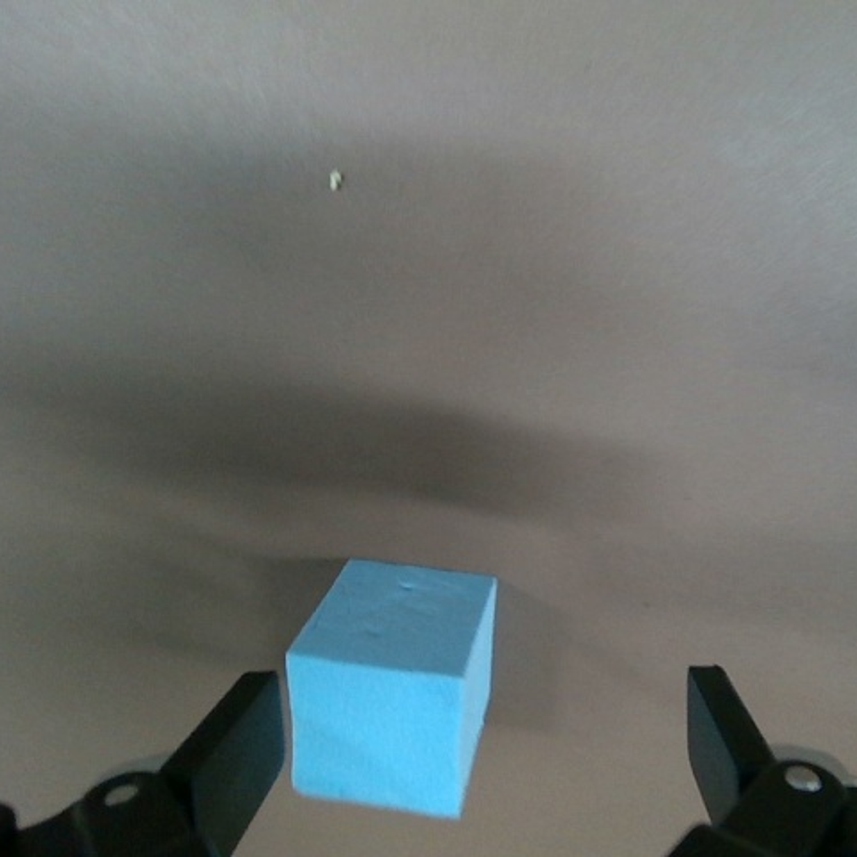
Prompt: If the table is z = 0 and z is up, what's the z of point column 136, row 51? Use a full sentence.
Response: Measured up from the table, point column 136, row 51 is at 0 millimetres.

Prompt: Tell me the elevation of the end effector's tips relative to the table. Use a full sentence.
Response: The fingertips are 98 millimetres off the table.

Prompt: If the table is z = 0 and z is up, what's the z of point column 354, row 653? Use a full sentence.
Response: Point column 354, row 653 is 60 millimetres above the table.

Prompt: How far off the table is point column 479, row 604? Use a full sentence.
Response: Measured up from the table, point column 479, row 604 is at 20 millimetres.

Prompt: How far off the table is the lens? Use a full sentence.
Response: The camera is 231 millimetres above the table.

